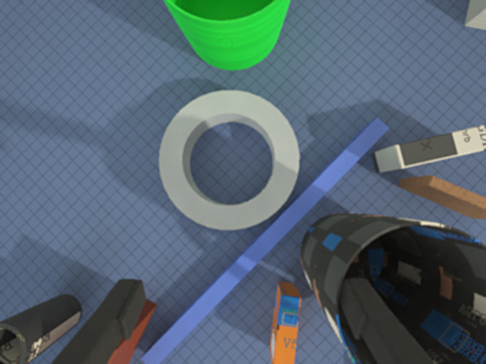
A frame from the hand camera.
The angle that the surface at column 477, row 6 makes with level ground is 90°.
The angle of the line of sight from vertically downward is 4°.
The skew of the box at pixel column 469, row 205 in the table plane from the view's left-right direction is 24°.
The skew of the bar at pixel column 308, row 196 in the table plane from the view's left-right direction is 46°.
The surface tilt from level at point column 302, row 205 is 0°.
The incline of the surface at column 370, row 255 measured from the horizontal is 0°.
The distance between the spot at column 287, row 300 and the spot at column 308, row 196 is 3.2 inches.
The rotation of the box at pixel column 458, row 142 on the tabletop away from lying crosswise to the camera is 13°.
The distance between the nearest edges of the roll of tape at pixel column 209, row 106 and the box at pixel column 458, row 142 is 2.6 inches.
